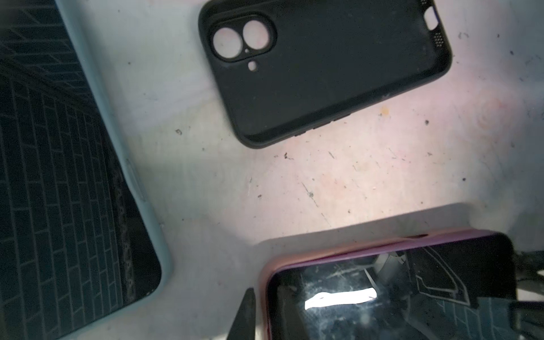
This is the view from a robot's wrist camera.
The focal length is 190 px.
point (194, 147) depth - 104 millimetres.
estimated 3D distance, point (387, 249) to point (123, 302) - 141 millimetres.
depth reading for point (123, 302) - 91 millimetres.
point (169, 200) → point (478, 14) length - 241 millimetres.
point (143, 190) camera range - 100 millimetres.
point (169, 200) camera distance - 101 millimetres.
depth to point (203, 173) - 105 millimetres.
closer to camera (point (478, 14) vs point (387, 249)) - Point (387, 249).
